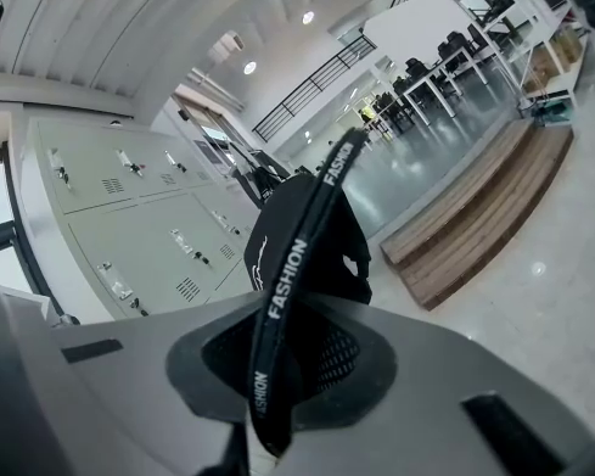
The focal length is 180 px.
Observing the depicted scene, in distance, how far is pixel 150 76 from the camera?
104.0 centimetres

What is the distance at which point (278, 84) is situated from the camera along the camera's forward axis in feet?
17.881

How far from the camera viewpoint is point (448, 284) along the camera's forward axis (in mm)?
901

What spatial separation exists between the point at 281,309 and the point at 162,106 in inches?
92.38

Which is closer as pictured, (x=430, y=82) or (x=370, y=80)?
(x=430, y=82)

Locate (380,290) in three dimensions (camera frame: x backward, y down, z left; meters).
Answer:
(-1.445, 0.439, -0.668)

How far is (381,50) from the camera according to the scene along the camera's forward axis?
4373mm

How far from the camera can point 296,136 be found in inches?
261.80

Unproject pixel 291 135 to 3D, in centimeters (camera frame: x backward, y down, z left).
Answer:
(-631.9, -389.9, 21.2)

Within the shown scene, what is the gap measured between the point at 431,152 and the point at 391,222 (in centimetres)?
126.9

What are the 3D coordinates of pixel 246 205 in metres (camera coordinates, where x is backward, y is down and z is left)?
(-2.314, -0.419, 0.670)

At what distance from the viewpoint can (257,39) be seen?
406.5cm

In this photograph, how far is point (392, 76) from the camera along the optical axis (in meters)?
4.883

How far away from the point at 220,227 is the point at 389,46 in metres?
7.861

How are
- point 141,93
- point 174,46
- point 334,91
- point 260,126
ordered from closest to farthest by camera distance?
1. point 174,46
2. point 141,93
3. point 334,91
4. point 260,126

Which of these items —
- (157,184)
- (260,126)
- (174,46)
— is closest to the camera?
(157,184)

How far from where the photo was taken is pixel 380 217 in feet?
5.609

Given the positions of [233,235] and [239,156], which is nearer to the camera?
[233,235]

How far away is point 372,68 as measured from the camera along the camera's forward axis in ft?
15.722

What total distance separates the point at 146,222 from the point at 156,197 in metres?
0.145

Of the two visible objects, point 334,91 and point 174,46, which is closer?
point 174,46

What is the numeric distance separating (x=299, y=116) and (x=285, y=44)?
307.0 cm

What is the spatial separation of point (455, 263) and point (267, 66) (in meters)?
8.129
